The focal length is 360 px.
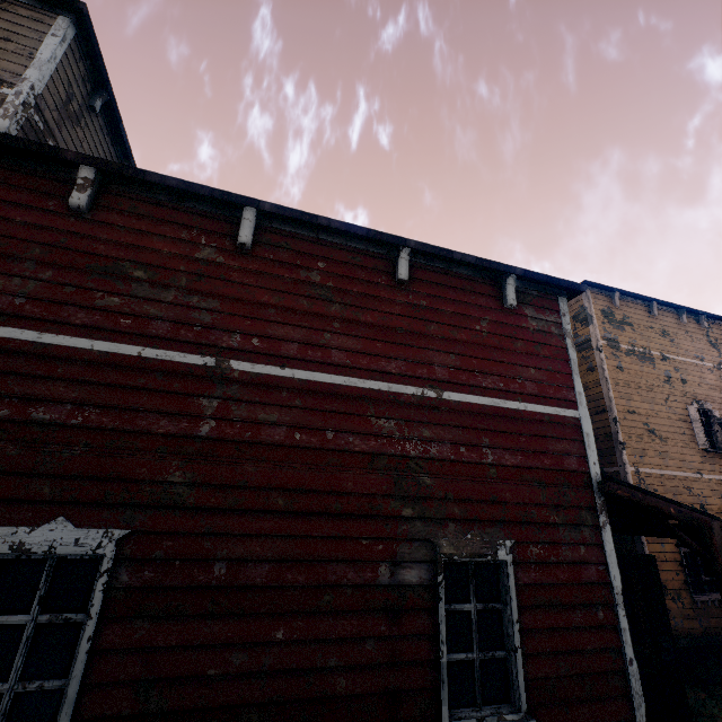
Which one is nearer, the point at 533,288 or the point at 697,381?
the point at 533,288

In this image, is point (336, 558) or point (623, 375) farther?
point (623, 375)

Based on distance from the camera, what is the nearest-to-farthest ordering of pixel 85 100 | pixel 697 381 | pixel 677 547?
1. pixel 85 100
2. pixel 677 547
3. pixel 697 381

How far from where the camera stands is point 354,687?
3283 mm

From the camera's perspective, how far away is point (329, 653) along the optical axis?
10.9ft

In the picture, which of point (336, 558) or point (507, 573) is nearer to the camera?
point (336, 558)

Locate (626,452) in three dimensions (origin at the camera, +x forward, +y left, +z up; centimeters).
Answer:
(1046, -770, -266)

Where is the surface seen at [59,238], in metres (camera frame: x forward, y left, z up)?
(3.88, 3.25, 1.32)

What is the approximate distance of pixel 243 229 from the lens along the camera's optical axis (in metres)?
4.47

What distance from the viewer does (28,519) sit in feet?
9.89

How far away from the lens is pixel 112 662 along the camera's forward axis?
2.87m

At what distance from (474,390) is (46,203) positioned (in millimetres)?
5469

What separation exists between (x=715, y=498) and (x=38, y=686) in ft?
51.2

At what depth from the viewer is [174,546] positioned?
3.25 metres

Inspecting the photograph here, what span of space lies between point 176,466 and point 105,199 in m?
3.22

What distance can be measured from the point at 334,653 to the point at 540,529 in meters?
2.74

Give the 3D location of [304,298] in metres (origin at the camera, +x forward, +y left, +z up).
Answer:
(4.54, 0.72, 0.79)

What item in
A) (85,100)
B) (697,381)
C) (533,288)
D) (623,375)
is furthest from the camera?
(697,381)

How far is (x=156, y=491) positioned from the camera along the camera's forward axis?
3357 millimetres

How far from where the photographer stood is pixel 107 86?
7090mm

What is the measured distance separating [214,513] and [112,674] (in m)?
1.30

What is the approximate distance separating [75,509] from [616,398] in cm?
1307

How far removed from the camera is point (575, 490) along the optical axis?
4730 millimetres
